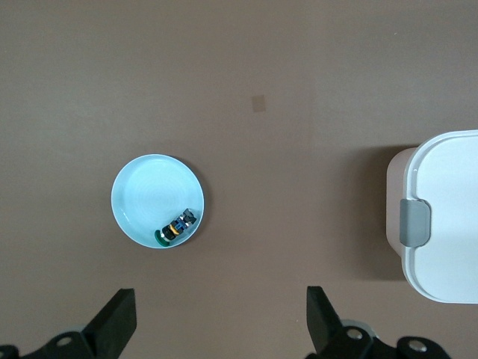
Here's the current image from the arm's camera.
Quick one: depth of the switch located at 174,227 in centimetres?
53.7 centimetres
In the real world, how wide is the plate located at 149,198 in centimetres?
18.5 centimetres
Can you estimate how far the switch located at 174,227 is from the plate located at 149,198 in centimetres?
8.8 centimetres
